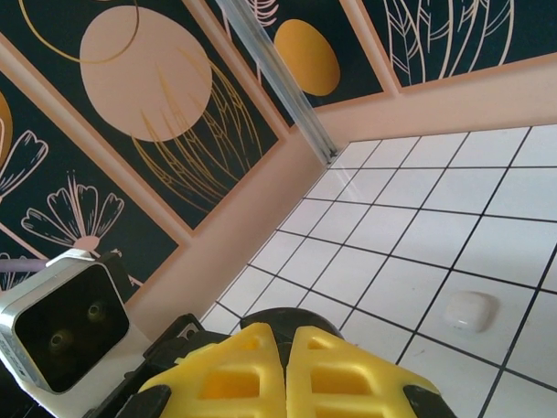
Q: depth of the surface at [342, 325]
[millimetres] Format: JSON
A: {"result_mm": 507}
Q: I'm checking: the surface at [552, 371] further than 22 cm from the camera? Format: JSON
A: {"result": true}
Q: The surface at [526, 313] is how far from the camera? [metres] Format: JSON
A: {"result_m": 0.380}
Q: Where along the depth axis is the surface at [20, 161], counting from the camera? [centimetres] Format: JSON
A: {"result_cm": 59.4}
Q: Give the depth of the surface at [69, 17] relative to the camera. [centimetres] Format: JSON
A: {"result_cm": 62.2}
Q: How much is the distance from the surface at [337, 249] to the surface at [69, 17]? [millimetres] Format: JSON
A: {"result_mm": 614}
